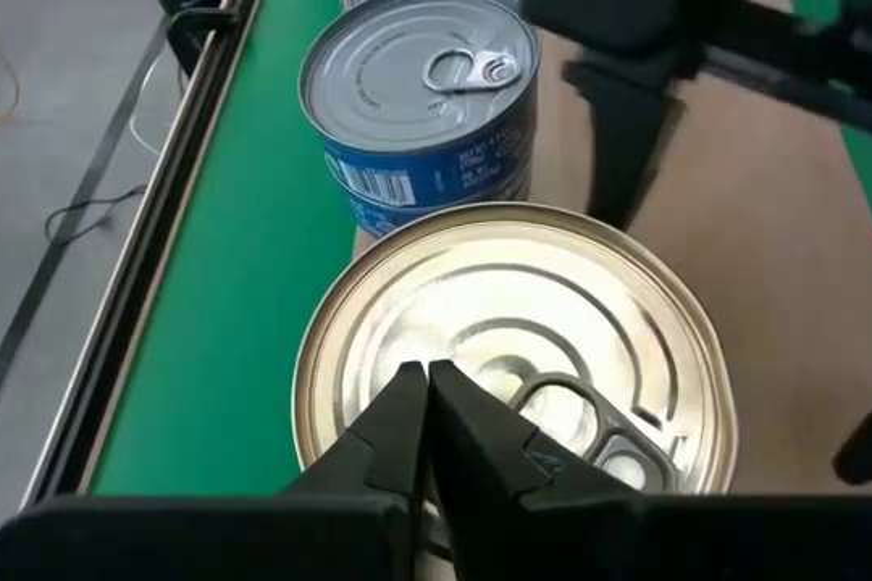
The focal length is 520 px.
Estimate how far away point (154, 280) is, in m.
0.387
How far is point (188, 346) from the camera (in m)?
0.363
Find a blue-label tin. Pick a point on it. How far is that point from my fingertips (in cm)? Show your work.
Where the fingertips would meet: pixel (429, 387), depth: about 11.0 cm
Blue-label tin: pixel (422, 110), depth: about 17.7 cm
Forward = object depth - fingertip depth = 17.7 - 11.0 = 6.7 cm
Right of the fingertips: about 0.4 cm
Down from the fingertips: about -8.2 cm
Straight-line distance = sqrt(forward^2 + right^2 + down^2) = sqrt(6.7^2 + 0.4^2 + (-8.2)^2) = 10.6 cm
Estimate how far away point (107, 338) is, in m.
0.363
